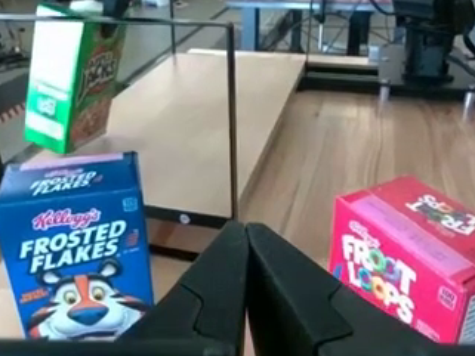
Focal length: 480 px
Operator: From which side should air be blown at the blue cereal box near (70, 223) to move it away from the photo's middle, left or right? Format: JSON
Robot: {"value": "right"}
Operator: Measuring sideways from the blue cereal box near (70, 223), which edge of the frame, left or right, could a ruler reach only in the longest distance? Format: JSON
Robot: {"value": "right"}
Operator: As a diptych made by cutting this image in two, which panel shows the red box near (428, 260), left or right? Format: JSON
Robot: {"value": "right"}
